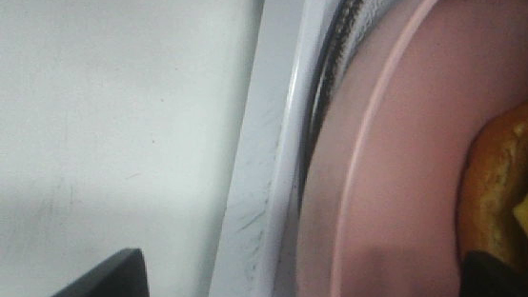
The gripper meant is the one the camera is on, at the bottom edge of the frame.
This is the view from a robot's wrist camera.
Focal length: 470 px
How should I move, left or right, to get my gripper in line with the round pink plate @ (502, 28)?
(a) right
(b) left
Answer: (a)
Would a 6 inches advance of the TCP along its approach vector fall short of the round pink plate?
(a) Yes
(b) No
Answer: (b)
